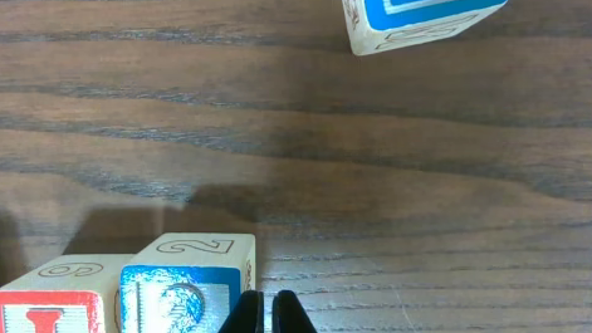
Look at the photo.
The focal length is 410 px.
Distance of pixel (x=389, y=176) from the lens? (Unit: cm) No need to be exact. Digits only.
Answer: 12
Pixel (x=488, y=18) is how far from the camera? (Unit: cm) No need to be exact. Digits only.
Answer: 12
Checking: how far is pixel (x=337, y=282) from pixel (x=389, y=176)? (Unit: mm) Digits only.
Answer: 35
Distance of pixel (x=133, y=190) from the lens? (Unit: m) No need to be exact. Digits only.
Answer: 0.12
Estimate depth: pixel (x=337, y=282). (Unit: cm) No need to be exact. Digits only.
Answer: 12
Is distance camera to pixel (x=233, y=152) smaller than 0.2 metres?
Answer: Yes.
